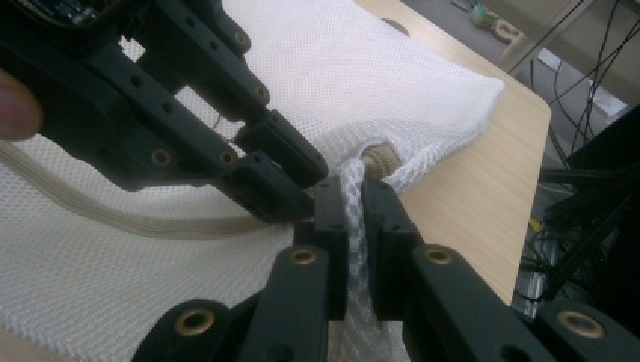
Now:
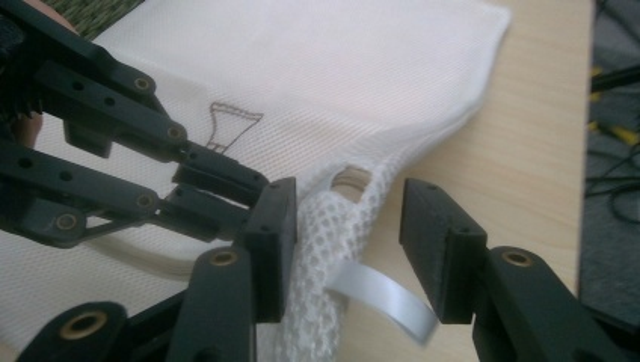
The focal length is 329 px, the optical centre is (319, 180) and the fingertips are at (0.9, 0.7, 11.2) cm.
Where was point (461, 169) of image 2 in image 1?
[436, 204]
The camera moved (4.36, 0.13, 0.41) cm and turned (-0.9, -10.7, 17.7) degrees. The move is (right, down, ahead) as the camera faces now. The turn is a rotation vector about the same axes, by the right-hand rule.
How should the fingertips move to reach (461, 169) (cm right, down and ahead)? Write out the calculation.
Same point in image 1: (436, 204)
Lens distortion: small
With the camera's turn undone = (436, 204) rotated by (0.9, 10.7, -17.7) degrees = (511, 151)
Disparity in x = 511 - 461 = 50 px
Pixels from centre = 511 - 319 = 192 px
Depth = (focal length * move right - pixels from centre * move ahead) / disparity = (329 * 4.36 - 192 * 0.41) / 50 = (1434.44 - 78.72) / 50 = 1355.72 / 50 = 27.1 cm
Right of the camera = (x - centre x) * depth / focal length = (461 - 319) * 27.1 / 329 = 11.7 cm
Down from the camera = (y - centre y) * depth / focal length = (169 - 180) * 27.1 / 329 = -0.9 cm
Offset = (right, down, depth) - fingertips = (11.7, -0.9, 27.1) - (0.9, 0.7, 11.2) = (10.8, -1.6, 15.9) cm
Would closing now pinch that exact spot? no
